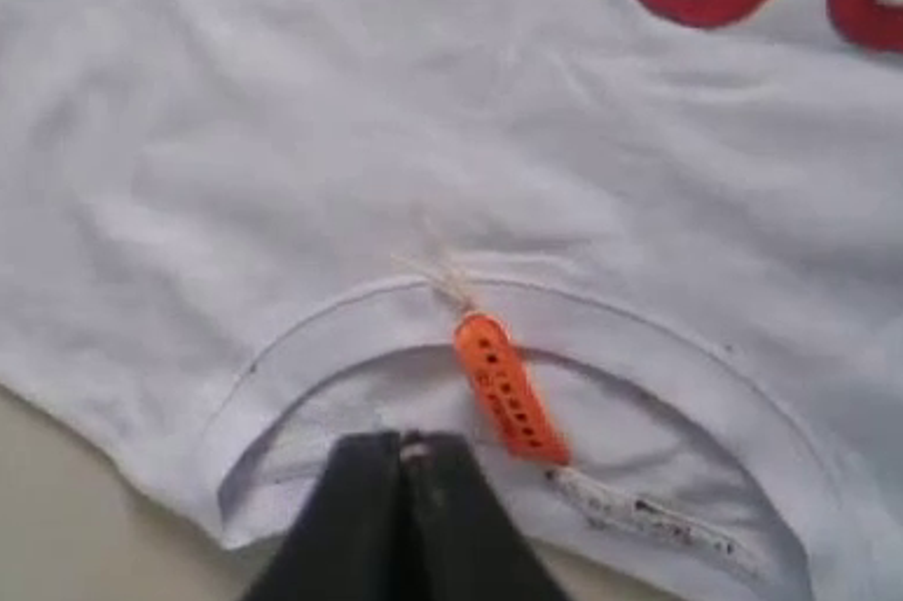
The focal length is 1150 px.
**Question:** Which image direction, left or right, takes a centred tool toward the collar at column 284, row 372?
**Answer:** left

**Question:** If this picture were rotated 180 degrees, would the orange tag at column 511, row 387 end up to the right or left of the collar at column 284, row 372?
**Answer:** left

